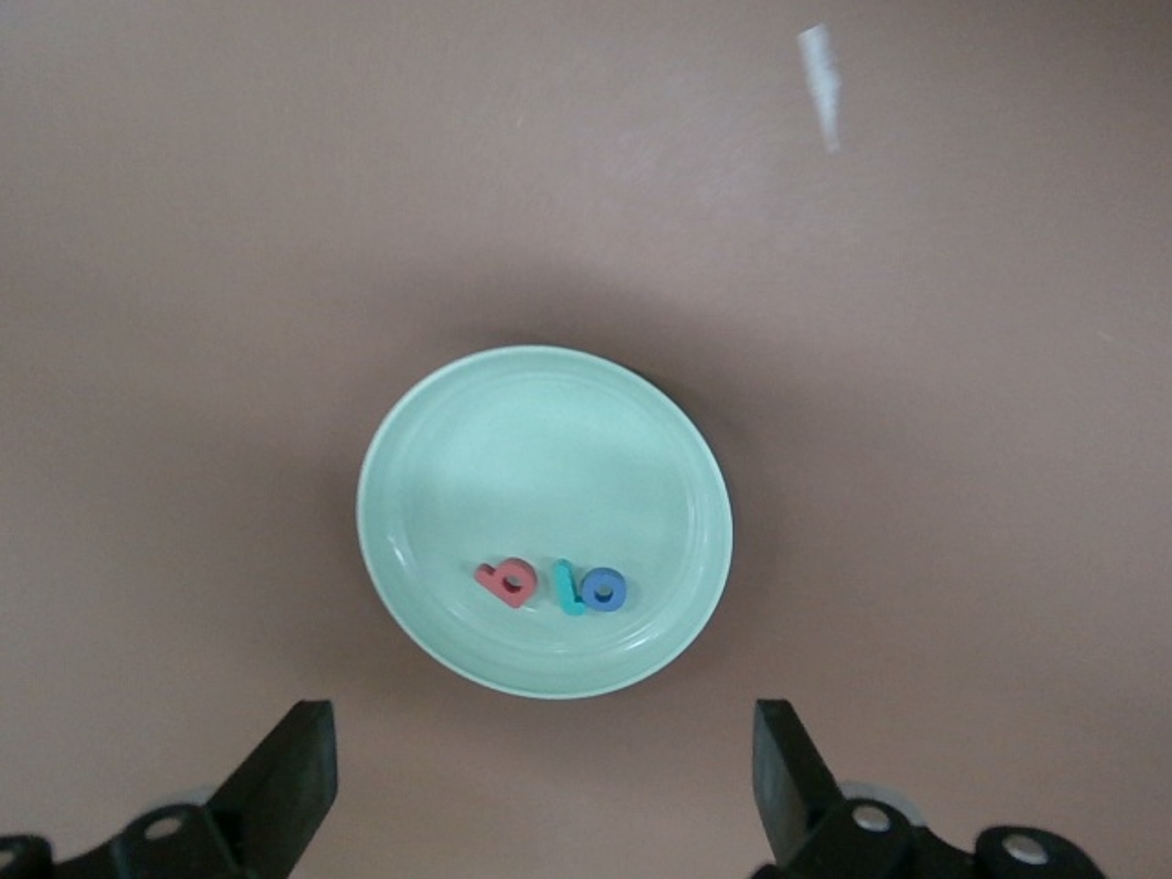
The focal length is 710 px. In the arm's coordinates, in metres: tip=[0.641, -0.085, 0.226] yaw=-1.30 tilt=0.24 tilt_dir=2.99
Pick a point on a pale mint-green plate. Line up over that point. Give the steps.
Pale mint-green plate: at (542, 456)
Where the gripper would land: (612, 441)
Error right in the image ~ -0.037 m
Error up in the image ~ -0.009 m
Image right, in the arm's axes = (cos(yaw), sin(yaw)) = (cos(-1.30), sin(-1.30)) = (0.267, -0.964)
Image up, in the arm's axes = (-sin(yaw), cos(yaw)) = (0.964, 0.267)
Move = error right * image right + error up * image up = -0.037 * (0.267, -0.964) + (-0.009) * (0.964, 0.267) = (-0.019, 0.033) m
Target = tip + move = (0.641, -0.085) + (-0.019, 0.033) = (0.622, -0.052) m
Distance to move = sqrt((-0.019)**2 + 0.033**2) = 0.038 m
Lined up before the move (within 0.02 m)? 0.038 >= 0.02, so no
